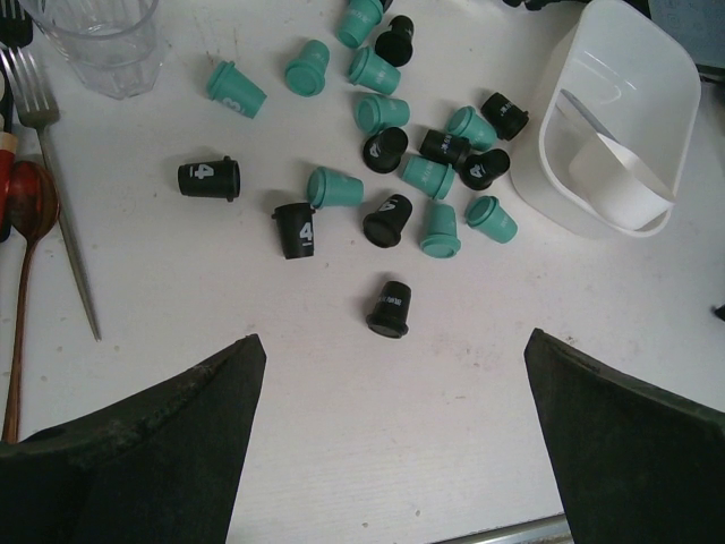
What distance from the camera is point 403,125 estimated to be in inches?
16.61

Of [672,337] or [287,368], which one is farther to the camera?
[672,337]

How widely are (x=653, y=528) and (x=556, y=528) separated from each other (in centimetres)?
40.4

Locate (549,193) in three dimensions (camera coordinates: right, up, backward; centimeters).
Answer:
(17.5, 7.6, -41.4)

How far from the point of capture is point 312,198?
1.239ft

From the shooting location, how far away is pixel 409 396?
394 mm

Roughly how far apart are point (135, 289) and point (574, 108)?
492mm

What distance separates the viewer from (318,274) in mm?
387

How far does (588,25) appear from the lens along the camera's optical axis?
1.617ft

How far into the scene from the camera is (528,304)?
0.444m

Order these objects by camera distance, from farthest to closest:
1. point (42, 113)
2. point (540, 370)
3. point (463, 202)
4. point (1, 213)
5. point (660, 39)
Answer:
point (660, 39), point (463, 202), point (42, 113), point (1, 213), point (540, 370)

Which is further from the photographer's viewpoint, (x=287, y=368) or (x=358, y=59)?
(x=358, y=59)

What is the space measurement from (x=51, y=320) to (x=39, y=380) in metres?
0.043

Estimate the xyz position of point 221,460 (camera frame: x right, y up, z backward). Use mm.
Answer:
(-36, -48, -113)

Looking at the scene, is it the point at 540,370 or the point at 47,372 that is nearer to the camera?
the point at 540,370

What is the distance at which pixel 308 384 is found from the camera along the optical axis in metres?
0.371

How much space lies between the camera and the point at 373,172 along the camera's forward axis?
41.7 centimetres

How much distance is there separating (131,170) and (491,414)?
1.241 ft

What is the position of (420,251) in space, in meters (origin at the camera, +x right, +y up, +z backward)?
(0.054, 0.022, -0.419)

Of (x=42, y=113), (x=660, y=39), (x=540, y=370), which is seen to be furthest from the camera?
(x=660, y=39)

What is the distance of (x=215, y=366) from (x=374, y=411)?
0.289 metres

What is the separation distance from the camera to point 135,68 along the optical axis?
324 mm

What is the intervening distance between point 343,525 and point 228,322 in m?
0.191
